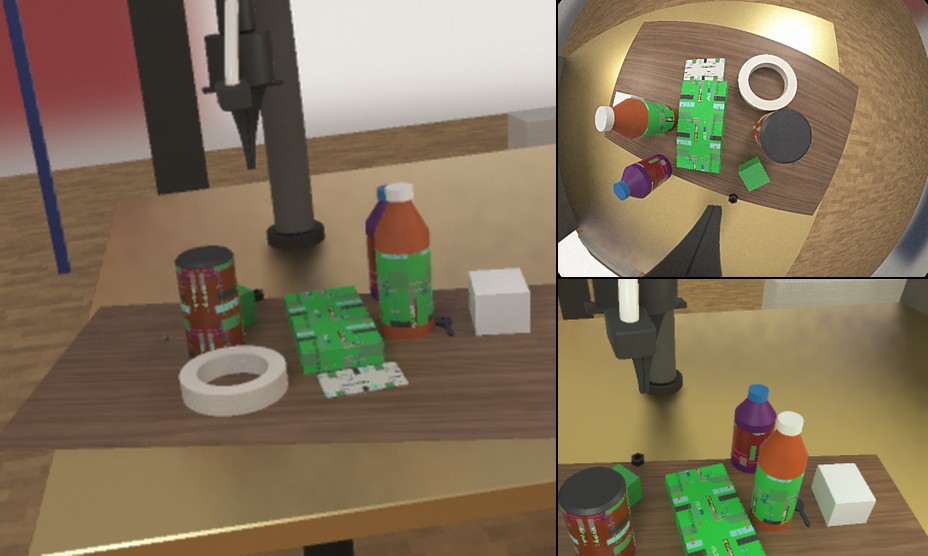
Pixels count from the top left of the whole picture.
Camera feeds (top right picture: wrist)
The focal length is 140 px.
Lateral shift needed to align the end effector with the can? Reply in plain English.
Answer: About 0.062 metres to the right, I think.
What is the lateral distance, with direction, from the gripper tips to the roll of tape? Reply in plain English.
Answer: 0.074 metres to the right to line up with the roll of tape.
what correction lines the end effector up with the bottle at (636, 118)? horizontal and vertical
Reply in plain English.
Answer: It needs 0.125 metres to the left and 0.063 metres up.
